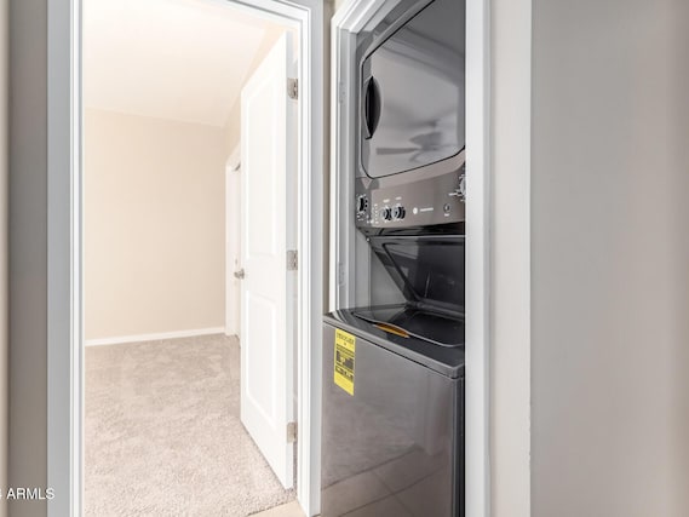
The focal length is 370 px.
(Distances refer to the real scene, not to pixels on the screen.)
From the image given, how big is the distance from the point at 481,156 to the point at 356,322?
0.67 meters

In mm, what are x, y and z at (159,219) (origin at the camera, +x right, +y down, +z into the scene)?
(-2270, -476, 4657)

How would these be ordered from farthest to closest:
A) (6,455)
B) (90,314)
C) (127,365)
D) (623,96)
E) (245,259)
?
(90,314)
(127,365)
(245,259)
(6,455)
(623,96)

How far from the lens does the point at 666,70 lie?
0.62m

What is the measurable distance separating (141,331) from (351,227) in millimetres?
4052

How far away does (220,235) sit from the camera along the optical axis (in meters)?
4.96

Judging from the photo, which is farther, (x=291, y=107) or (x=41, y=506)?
(x=291, y=107)

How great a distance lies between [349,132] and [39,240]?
1.11m

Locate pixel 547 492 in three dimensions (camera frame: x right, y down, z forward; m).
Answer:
(0.37, 0.43, 0.67)

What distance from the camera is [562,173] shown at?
0.66 meters

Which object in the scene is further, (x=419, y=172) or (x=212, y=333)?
(x=212, y=333)

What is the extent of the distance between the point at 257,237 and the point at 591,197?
1.72m

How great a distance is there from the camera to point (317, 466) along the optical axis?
162 centimetres

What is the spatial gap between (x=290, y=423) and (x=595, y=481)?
4.42 feet

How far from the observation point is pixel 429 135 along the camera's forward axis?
1099 millimetres

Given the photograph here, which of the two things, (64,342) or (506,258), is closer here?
(506,258)

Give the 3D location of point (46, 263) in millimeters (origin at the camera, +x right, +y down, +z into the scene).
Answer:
(-850, 14, 1094)

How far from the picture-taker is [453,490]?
2.63 feet

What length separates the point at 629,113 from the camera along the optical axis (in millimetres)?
648

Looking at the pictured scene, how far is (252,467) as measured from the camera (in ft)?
6.37

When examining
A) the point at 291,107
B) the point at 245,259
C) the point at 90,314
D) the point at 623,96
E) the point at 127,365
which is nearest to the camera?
the point at 623,96

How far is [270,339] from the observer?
6.34 feet

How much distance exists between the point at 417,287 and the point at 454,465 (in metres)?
0.74
